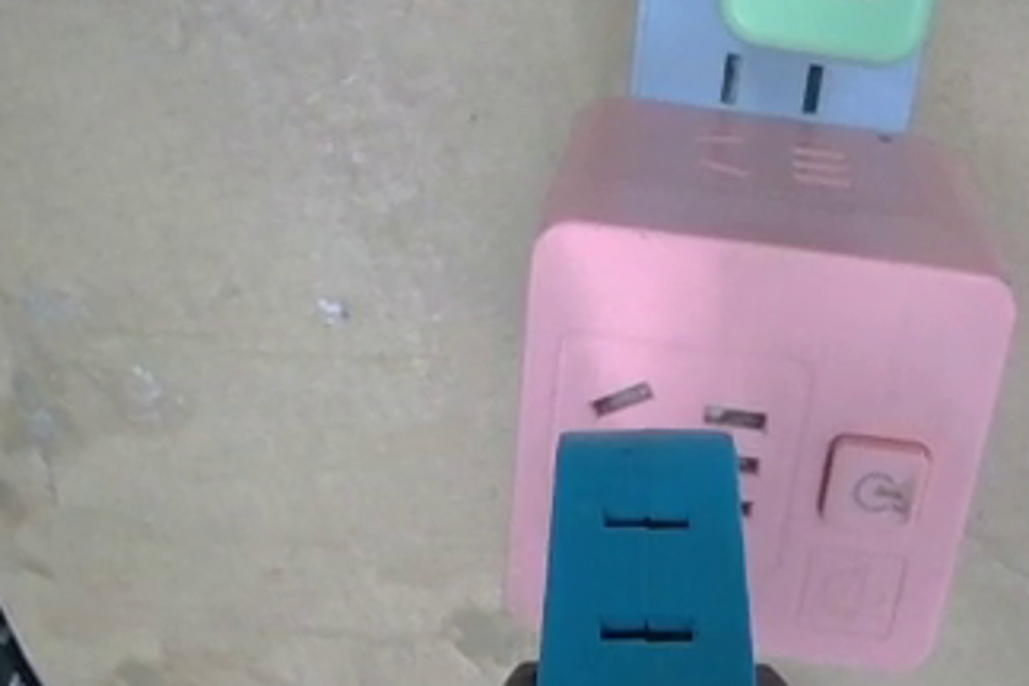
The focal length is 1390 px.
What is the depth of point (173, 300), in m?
0.27
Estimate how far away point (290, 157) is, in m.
0.25
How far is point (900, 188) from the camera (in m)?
0.19
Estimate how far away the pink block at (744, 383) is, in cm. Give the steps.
True size ≈ 5.7 cm
Opposite edges: (526, 355), (989, 416)
Size in pixels = √((989 - 526)² + (416 - 355)²) = 467 px
Distance from the camera = focal length × true size / size in pixels = 1390 × 5.7 / 467 = 17.0 cm
